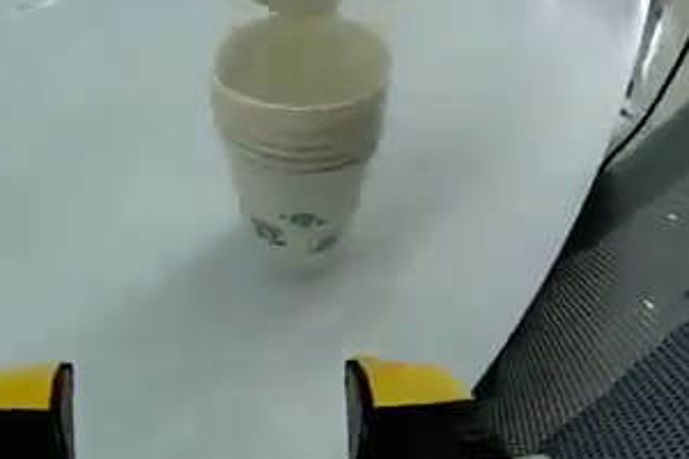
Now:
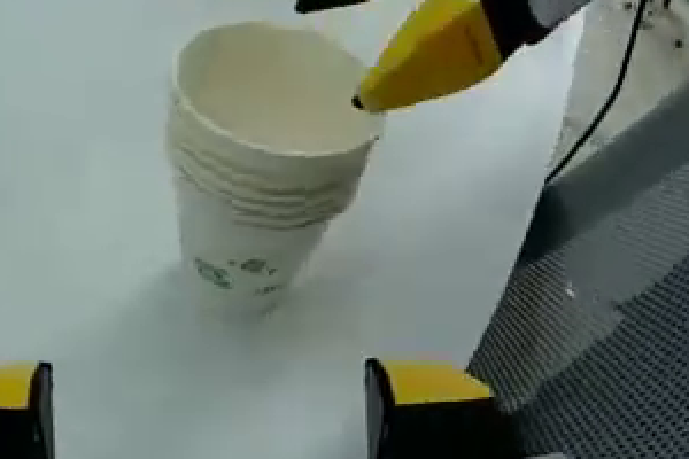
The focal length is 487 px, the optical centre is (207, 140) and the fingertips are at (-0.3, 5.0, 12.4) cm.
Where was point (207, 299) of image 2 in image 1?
[263, 256]
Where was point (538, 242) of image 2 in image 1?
[589, 228]
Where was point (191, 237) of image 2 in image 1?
[247, 201]
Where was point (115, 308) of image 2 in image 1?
[175, 266]
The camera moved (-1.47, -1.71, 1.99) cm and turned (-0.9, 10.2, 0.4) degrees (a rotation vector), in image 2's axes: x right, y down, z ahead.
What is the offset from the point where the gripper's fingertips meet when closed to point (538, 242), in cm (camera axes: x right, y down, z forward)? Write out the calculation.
In image 1: (589, 228)
Lens distortion: too large to triangulate
Depth ~ 26.9 cm
Right of the camera ~ 22.4 cm
Down from the camera ~ 6.9 cm
From the fingertips = (right, down, depth) - fingertips = (22.4, 6.9, 26.9) - (-0.3, 5.0, 12.4) = (22.7, 1.9, 14.5) cm
Would closing now pinch that exact spot? no
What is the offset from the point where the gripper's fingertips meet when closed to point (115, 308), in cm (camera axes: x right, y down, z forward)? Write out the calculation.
In image 1: (175, 266)
Lens distortion: too large to triangulate
Depth ~ 22.3 cm
Right of the camera ~ -4.5 cm
Down from the camera ~ 8.1 cm
From the fingertips = (right, down, depth) - fingertips = (-4.5, 8.1, 22.3) - (-0.3, 5.0, 12.4) = (-4.2, 3.1, 9.9) cm
Would closing now pinch that exact spot? no
